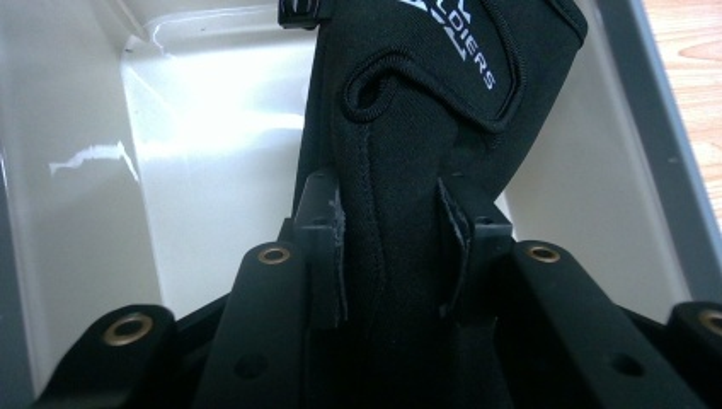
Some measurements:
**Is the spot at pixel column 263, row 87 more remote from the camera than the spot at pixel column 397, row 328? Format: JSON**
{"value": true}

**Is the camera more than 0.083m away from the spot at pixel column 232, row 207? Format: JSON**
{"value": true}

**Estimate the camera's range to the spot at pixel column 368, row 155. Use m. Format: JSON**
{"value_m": 0.086}

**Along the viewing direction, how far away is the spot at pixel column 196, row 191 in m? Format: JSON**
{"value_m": 0.172}

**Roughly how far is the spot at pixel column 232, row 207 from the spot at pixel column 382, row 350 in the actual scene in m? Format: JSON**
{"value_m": 0.113}

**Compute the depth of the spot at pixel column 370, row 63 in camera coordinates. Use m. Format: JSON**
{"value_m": 0.085}

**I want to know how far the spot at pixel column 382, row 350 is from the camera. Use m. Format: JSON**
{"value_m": 0.090}

